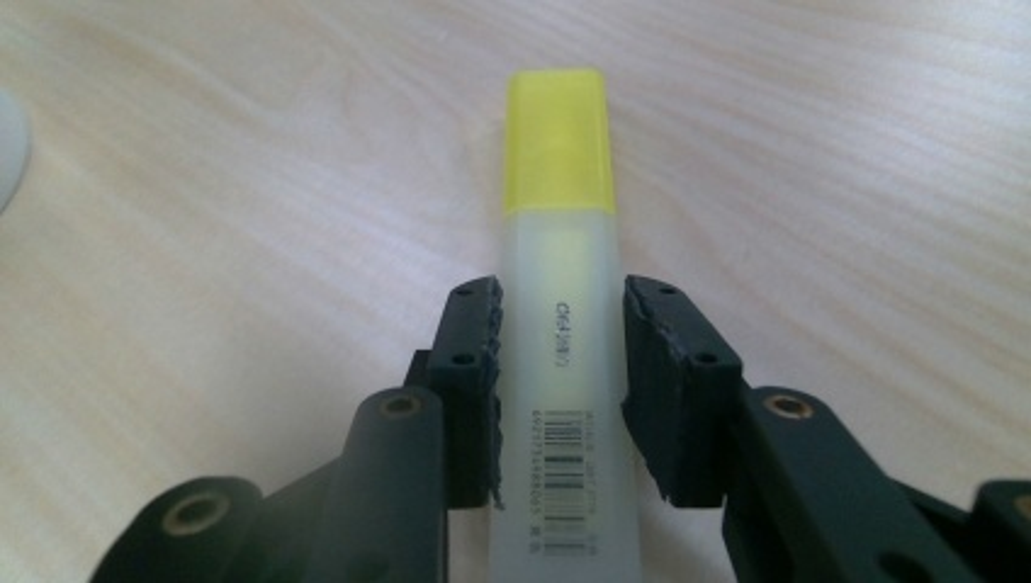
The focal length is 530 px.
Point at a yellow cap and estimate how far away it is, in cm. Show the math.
Pixel: (555, 132)
Edges: (506, 142), (606, 142)
Size in pixels = 606 − 506 = 100 px
Physical size ≈ 2.4 cm
Depth = focal length × physical size ÷ size in pixels = 530 × 2.4 ÷ 100 = 12.7 cm
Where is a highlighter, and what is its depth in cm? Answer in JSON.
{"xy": [562, 516], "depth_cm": 7.9}
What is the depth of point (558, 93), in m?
0.121
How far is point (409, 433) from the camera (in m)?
0.064
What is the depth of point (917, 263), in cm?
12.1
